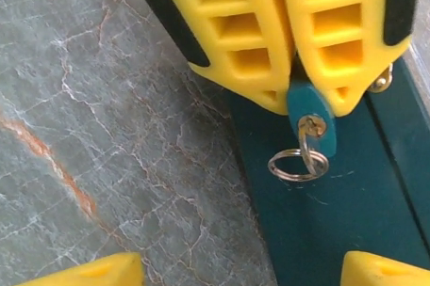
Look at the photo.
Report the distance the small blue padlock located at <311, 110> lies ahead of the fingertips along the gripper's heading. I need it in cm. Approx. 2.7 cm
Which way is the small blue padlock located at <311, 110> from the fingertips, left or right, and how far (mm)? Right: 19 mm
